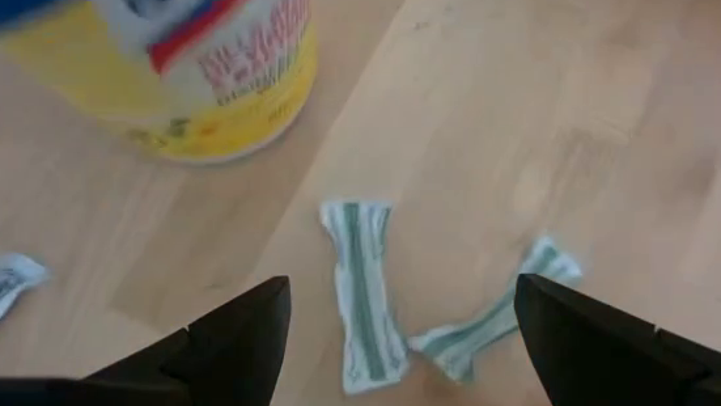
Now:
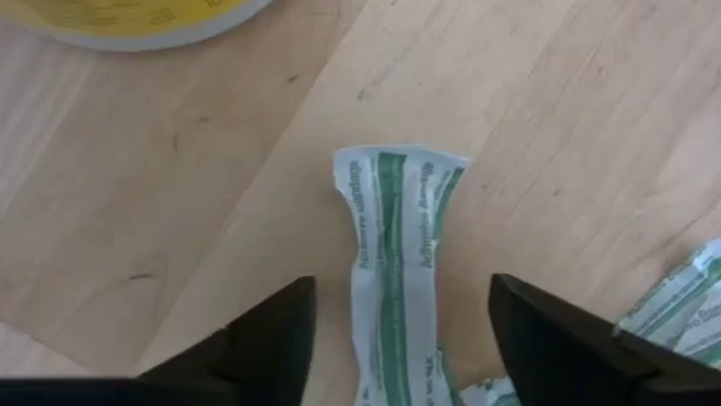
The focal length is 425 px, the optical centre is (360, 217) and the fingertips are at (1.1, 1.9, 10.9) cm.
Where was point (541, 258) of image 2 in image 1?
[446, 252]
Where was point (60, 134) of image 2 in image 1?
[171, 210]
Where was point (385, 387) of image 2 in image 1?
[361, 340]
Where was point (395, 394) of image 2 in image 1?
[368, 345]
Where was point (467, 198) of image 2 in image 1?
[399, 221]
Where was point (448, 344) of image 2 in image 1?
[396, 309]
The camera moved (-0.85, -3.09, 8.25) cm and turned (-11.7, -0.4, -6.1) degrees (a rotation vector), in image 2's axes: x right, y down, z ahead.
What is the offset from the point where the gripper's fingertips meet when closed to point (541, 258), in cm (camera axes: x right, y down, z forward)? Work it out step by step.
In image 1: (446, 252)
Lens distortion: small
Without the rotation = (446, 252) rotated by (11.7, 0.4, 6.1) degrees = (450, 174)
Parallax in x = 450 − 541 = -91 px
Pixels from centre = 450 − 360 = 90 px
Depth = (focal length × move right − pixels from centre × move ahead) / parallax = (425 × (-0.85) − 90 × 8.25) / (-91) = (-361.25 − 742.5) / (-91) = -1103.75 / (-91) = 12.1 cm
Right of the camera = (x − centre x) × depth / focal length = (541 − 360) × 12.1 / 425 = 5.2 cm
Down from the camera = (y − centre y) × depth / focal length = (258 − 217) × 12.1 / 425 = 1.2 cm
Offset = (right, down, depth) − fingertips = (5.2, 1.2, 12.1) − (1.1, 1.9, 10.9) = (4.1, -0.7, 1.2) cm
Would closing now pinch that exact spot? maybe
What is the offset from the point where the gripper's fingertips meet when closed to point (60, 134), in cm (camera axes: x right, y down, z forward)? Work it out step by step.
In image 1: (171, 210)
Lens distortion: small
Without the rotation = (171, 210) rotated by (11.7, 0.4, 6.1) degrees = (176, 101)
Parallax in x = 176 − 60 = 116 px
Pixels from centre = 176 − 360 = -184 px
Depth = (focal length × move right − pixels from centre × move ahead) / parallax = (425 × (-0.85) − (-184) × 8.25) / 116 = (-361.25 − (-1518)) / 116 = 1156.75 / 116 = 10.0 cm
Right of the camera = (x − centre x) × depth / focal length = (60 − 360) × 10.0 / 425 = -7.1 cm
Down from the camera = (y − centre y) × depth / focal length = (134 − 217) × 10.0 / 425 = -2.0 cm
Offset = (right, down, depth) − fingertips = (-7.1, -2.0, 10.0) − (1.1, 1.9, 10.9) = (-8.2, -3.9, -0.9) cm
Would closing now pinch that exact spot? no
